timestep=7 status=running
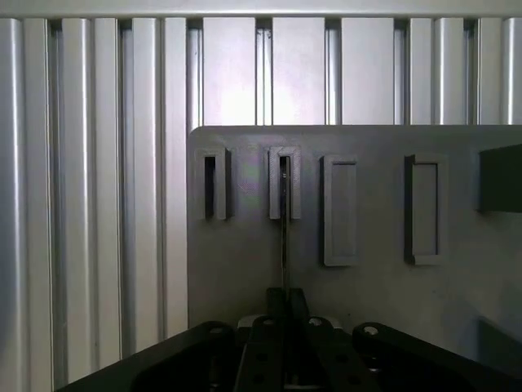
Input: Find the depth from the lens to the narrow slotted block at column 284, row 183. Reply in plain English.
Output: Looks like 16.0 centimeters.
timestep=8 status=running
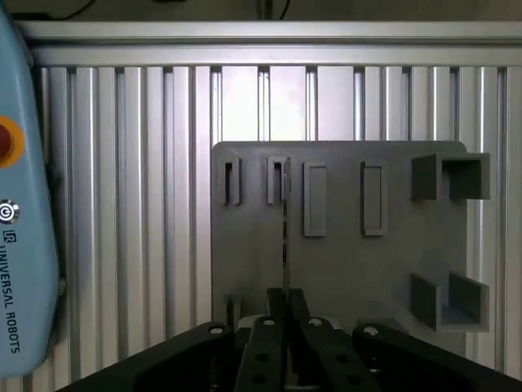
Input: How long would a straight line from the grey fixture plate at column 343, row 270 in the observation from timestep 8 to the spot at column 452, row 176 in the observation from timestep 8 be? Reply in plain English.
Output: 11.6 centimeters
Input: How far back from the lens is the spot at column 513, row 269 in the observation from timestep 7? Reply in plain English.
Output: That's 17.7 centimeters.
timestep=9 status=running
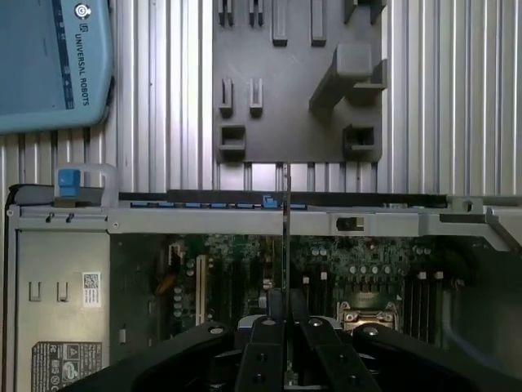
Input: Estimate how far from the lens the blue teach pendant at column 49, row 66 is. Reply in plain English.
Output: That's 36.2 centimeters.
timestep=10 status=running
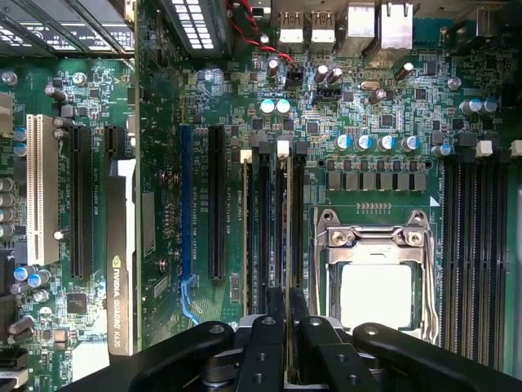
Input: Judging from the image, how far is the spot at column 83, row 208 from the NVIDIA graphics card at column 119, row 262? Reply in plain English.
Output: It comes to 8.4 centimeters.
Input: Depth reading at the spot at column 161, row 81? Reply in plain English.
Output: The depth is 14.8 centimeters.
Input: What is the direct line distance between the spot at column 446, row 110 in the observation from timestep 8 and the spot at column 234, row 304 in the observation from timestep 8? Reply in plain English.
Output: Straight line: 23.6 centimeters.
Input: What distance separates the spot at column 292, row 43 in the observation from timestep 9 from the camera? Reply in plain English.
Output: The spot at column 292, row 43 in the observation from timestep 9 sits about 38.9 centimeters away.
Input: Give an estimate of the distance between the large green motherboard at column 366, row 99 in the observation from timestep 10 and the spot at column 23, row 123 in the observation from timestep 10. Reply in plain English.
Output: About 21.0 centimeters apart.
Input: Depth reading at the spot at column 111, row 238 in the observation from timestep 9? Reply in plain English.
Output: 23.2 centimeters.
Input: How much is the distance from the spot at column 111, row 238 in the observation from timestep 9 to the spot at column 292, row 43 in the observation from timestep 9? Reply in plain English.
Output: They're about 30.7 centimeters apart.
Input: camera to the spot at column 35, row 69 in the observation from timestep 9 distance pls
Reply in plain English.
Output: I'd estimate 36.3 centimeters.
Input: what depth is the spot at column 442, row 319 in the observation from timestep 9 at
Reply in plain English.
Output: About 38.3 centimeters.
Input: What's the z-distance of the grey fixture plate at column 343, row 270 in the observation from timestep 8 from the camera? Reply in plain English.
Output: Somewhere near 25.8 centimeters.
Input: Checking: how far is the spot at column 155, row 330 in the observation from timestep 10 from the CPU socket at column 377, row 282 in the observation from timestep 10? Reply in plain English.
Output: About 12.7 centimeters.
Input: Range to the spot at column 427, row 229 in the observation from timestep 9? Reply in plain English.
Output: About 24.6 centimeters.
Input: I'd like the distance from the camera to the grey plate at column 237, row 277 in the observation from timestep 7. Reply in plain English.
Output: Somewhere near 17.6 centimeters.
